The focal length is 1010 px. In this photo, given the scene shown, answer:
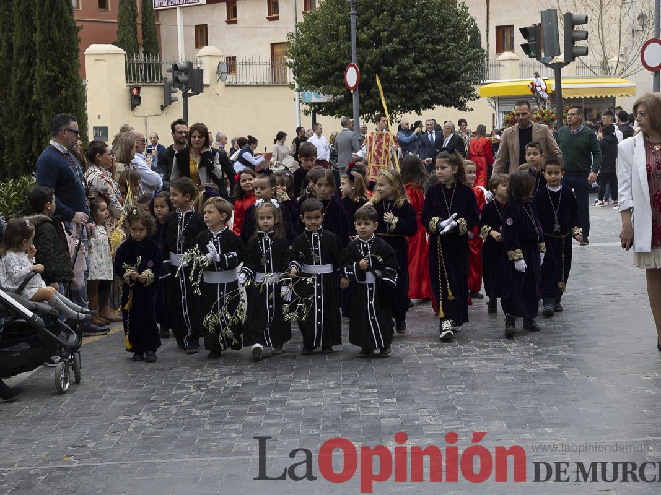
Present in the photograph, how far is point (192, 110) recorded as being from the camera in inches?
1351

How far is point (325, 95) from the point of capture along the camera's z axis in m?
31.2

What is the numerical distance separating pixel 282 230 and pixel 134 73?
25.2 meters

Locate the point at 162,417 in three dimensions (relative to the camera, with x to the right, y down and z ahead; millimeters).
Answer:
(-1173, 1188, 7065)

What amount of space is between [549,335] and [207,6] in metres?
47.2

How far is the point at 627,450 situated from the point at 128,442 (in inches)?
121

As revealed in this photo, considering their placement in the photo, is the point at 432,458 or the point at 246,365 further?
the point at 246,365

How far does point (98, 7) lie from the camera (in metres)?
50.9

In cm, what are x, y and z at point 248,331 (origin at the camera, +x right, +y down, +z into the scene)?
(-73, 75, 901)

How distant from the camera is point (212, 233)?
9067 mm

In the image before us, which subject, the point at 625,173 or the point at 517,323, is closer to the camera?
the point at 625,173

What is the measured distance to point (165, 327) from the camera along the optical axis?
1026 centimetres

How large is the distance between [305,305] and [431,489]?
3730 mm

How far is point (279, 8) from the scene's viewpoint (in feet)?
169

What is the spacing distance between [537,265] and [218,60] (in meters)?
26.5

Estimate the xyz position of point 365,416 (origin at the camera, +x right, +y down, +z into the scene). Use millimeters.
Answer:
(237, 1137, 6800)

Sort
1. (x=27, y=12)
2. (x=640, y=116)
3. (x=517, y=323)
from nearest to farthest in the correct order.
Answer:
(x=640, y=116) → (x=517, y=323) → (x=27, y=12)

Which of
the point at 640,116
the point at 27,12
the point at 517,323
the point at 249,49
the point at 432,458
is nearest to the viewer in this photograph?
the point at 432,458

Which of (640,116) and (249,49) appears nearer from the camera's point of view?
(640,116)

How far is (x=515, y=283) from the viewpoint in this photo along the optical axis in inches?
375

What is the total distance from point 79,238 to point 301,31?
22.7m

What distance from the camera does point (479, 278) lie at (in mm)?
11833

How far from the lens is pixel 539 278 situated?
10259mm
